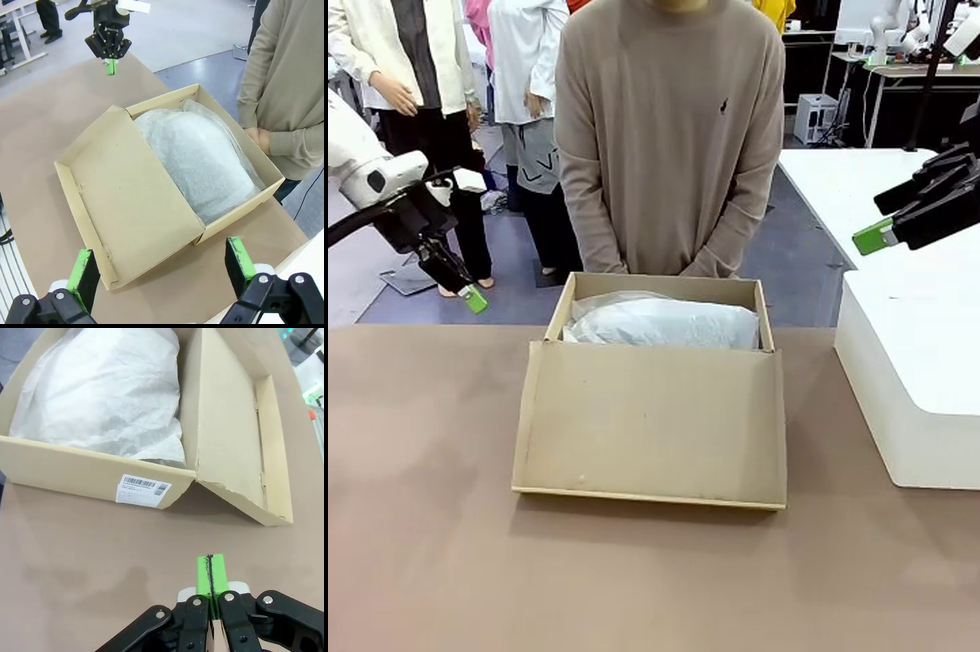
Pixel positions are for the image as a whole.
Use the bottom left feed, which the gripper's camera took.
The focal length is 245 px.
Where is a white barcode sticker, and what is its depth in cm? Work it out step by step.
Location: (144, 490)
Endpoints: (117, 487), (163, 496)
Span in pixels = sqrt((163 - 117)^2 + (496 - 487)^2) = 47 px
Physical span: about 5.1 cm
Distance = focal length * physical span / span in pixels = 245 * 5.1 / 47 = 26.6 cm
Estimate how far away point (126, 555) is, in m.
0.293
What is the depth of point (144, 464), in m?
0.209
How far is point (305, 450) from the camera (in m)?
0.509
